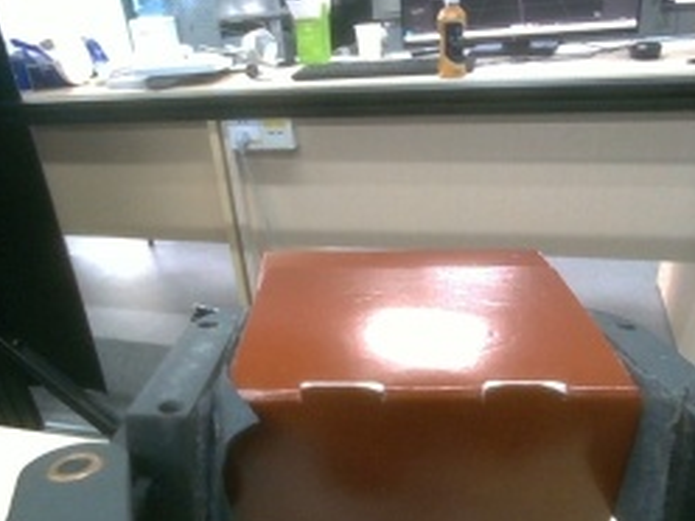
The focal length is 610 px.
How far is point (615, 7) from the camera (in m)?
1.469
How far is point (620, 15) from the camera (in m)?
1.476
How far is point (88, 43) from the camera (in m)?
1.753
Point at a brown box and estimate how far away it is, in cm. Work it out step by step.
Location: (432, 382)
Edge pixels: (236, 448), (629, 448)
Span in pixels = 629 - 236 = 393 px
True span ~ 5.0 cm
Depth = focal length * true span / span in pixels = 610 * 5.0 / 393 = 7.8 cm
